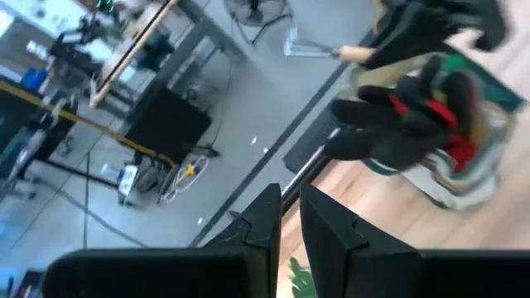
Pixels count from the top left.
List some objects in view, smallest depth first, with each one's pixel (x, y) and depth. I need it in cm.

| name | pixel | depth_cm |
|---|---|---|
| black and red glove | [395, 127] | 26.0 |
| black box | [162, 122] | 224.4 |
| white power strip | [126, 184] | 265.4 |

